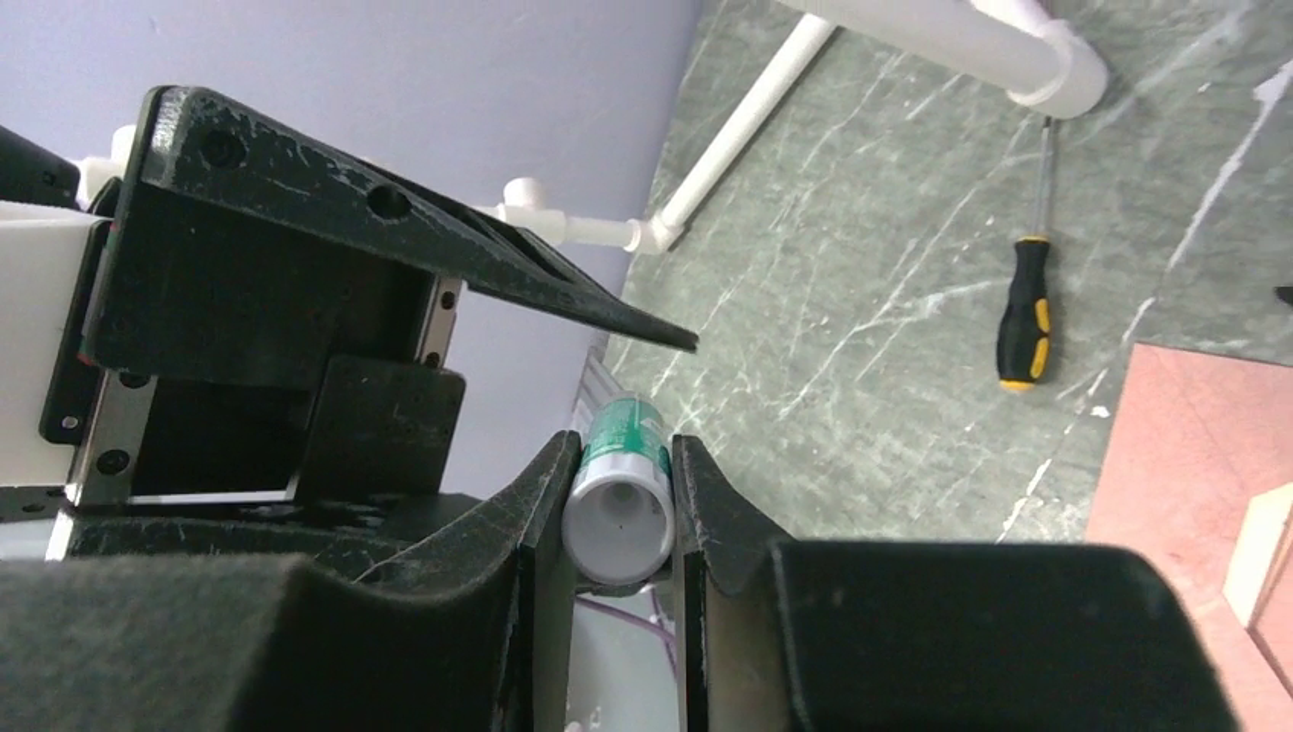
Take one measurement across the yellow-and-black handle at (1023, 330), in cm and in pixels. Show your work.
Physical span ≈ 8.4 cm
Edge pixels: (1023, 238), (1023, 389)
Span in the image = 389 - 238 = 151 px
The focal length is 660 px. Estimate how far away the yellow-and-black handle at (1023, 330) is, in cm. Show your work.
Distance = focal length * physical span / span in the image = 660 * 8.4 / 151 = 36.7 cm
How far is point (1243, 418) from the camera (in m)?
0.295
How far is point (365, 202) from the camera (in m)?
0.148
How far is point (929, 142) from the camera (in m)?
0.440
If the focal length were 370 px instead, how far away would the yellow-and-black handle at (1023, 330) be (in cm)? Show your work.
Distance = focal length * physical span / span in the image = 370 * 8.4 / 151 = 20.6 cm
